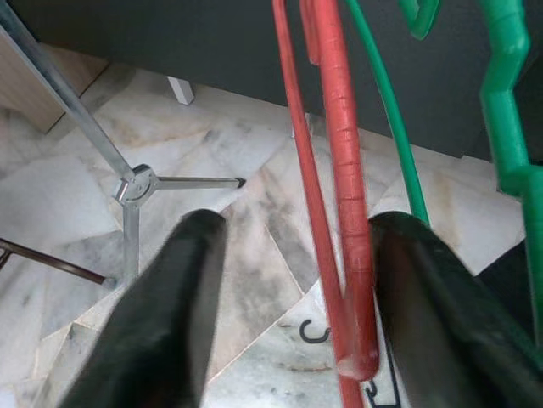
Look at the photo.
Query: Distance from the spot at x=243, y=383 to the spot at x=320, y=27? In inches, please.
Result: 30 inches.
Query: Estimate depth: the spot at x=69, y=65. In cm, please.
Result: 104 centimeters.
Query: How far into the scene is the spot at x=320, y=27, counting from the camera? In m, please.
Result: 0.10 meters.
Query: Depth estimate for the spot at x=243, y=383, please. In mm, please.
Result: 712 millimeters.
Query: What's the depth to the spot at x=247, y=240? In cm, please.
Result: 85 centimeters.
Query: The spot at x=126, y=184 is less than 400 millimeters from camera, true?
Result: No.
